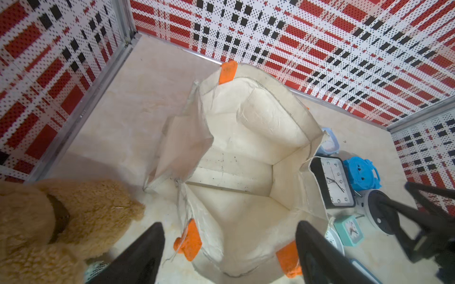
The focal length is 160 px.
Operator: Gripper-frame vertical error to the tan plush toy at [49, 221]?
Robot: 8.2 centimetres down
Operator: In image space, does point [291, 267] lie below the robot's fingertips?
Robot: yes
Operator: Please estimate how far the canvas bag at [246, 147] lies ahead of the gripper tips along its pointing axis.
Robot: approx. 31.8 centimetres
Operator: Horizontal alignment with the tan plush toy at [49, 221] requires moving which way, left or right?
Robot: left
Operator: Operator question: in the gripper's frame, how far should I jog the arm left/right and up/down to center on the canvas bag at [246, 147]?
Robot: 4.5 centimetres right, 12.6 centimetres down
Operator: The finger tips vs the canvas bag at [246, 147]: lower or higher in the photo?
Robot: lower
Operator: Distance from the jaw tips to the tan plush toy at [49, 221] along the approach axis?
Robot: approx. 6.9 centimetres
